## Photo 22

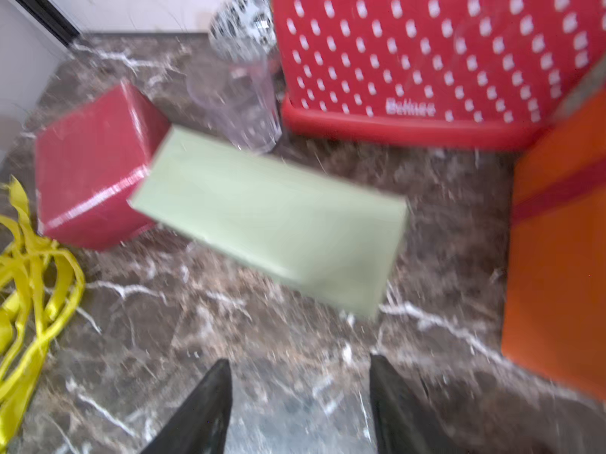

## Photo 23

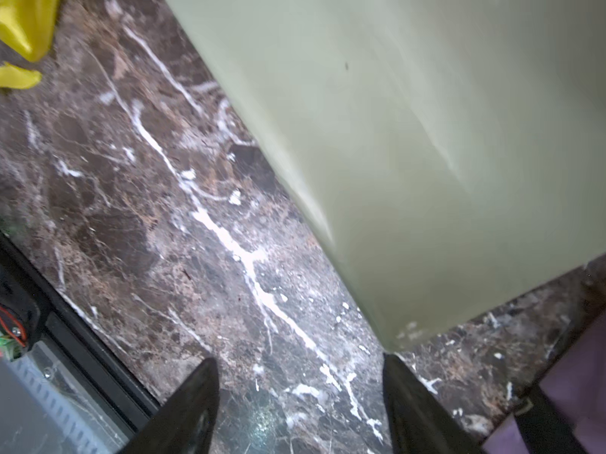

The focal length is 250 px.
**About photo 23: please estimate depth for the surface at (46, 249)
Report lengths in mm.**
235 mm.

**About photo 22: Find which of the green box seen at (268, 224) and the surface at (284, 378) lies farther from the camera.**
The surface at (284, 378).

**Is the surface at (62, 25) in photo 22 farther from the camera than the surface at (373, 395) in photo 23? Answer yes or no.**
Yes.

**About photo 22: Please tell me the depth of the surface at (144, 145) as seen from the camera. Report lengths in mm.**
258 mm.

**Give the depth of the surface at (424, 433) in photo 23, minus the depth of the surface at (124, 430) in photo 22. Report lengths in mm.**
-188 mm.

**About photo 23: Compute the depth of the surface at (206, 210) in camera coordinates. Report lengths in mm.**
180 mm.

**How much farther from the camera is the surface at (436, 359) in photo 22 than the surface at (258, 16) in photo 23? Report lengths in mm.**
144 mm.

